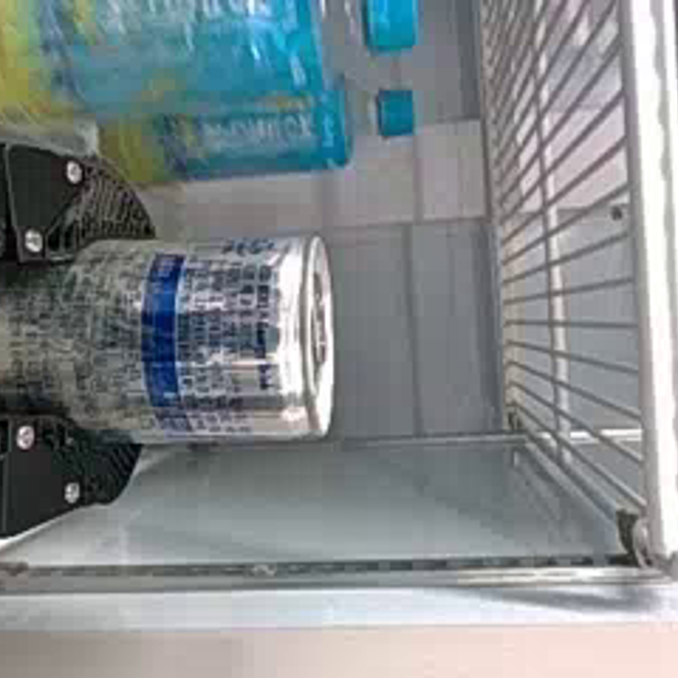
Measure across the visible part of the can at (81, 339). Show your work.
Physical span ≈ 4.2 cm
Edge pixels: (80, 253), (83, 425)
Span in the image = √((83 - 80)² + (425 - 253)²) = 172 px
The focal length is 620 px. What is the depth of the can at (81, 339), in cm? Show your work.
Distance from the camera = focal length · physical span / span in the image = 620 · 4.2 / 172 = 15.1 cm
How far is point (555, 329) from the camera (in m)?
0.36
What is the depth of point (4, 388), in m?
0.15
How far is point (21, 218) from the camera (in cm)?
13.3
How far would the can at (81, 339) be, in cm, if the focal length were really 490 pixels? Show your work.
Distance from the camera = focal length · physical span / span in the image = 490 · 4.2 / 172 = 12.0 cm
